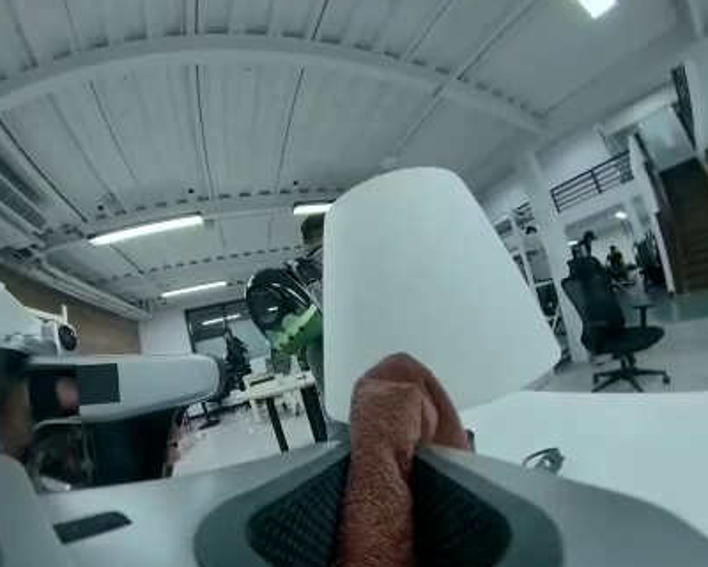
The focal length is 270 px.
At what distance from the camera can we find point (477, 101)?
6.532 ft

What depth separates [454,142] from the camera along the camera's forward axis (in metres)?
2.897

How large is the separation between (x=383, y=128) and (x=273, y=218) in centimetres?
198.4

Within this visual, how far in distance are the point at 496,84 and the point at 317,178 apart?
215.2 cm

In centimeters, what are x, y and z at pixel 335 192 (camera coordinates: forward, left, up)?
(356.6, 25.9, 122.8)

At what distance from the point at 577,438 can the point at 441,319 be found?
17.19 inches

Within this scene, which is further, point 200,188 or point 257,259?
point 257,259

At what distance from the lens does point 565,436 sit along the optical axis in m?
0.341

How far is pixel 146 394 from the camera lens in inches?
3.81

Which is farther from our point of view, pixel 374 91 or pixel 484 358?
pixel 374 91

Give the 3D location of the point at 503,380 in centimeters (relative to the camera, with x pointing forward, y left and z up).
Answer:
(13.4, -8.6, -5.5)

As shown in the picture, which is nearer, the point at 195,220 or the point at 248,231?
the point at 195,220

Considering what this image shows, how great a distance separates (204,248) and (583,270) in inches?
190.42

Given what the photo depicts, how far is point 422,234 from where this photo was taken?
177mm

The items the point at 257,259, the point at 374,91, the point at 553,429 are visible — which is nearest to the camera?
the point at 553,429

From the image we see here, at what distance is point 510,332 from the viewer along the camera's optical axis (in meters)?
0.148

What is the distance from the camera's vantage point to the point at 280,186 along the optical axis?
10.385 feet

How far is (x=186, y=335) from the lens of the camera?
4.667m

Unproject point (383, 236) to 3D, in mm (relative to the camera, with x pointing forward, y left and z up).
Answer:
(185, -20, 33)

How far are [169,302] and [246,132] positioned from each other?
3933 mm

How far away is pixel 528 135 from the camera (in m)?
2.610

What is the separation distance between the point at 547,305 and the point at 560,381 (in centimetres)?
107.1

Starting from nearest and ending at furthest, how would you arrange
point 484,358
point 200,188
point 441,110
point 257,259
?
point 484,358
point 441,110
point 200,188
point 257,259
